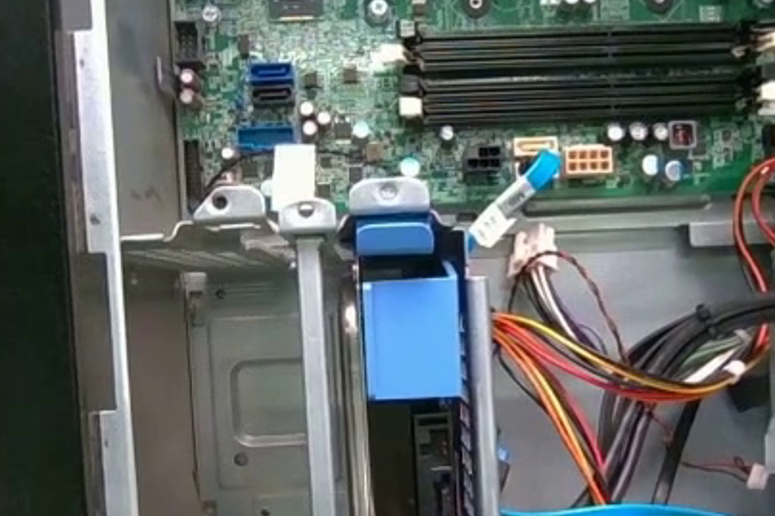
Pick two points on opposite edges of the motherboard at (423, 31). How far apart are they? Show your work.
True size: about 22.8 cm
Edge pixels: (175, 31), (760, 31)
Apparent size = 760 - 175 = 585 px
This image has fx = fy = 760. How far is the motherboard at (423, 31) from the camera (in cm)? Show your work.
Depth = focal length * true size / apparent size = 760 * 22.8 / 585 = 29.6 cm
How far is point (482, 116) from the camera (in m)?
0.298
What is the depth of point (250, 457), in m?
0.318
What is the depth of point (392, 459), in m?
0.170
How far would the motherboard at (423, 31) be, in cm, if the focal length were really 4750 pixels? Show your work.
Depth = focal length * true size / apparent size = 4750 * 22.8 / 585 = 185.1 cm
